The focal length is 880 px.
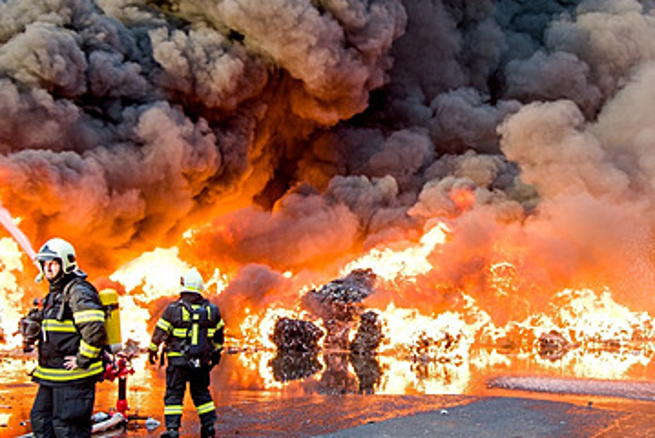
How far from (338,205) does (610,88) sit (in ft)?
41.8

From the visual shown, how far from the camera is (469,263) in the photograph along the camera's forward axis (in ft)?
77.8

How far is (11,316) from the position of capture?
19309mm

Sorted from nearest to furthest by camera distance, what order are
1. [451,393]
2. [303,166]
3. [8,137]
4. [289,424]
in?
[289,424], [451,393], [8,137], [303,166]

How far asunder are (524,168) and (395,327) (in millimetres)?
9837

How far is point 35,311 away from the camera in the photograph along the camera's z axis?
266 inches

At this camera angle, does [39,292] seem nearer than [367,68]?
Yes

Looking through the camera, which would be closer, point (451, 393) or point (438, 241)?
point (451, 393)

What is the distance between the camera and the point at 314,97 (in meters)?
28.1

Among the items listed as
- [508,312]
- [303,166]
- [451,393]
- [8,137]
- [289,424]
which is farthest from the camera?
[303,166]

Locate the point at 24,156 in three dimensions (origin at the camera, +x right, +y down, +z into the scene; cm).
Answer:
(-630, -132, 1873)

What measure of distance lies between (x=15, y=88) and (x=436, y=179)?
48.6 ft

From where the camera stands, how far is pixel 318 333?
2069 cm

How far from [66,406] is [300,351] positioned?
46.6 ft

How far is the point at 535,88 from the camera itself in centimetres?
3279

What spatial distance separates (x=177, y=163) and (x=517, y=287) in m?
9.65

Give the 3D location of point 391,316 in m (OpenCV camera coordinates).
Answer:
(1.56, 2.36, 21.26)

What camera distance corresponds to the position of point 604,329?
24632mm

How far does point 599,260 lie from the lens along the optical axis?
83.1 feet

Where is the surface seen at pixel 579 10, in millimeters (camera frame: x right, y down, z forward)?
(10051, -8342, 34261)

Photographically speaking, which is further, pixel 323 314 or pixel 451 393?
pixel 323 314

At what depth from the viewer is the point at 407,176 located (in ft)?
103

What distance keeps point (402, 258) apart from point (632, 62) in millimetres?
14460
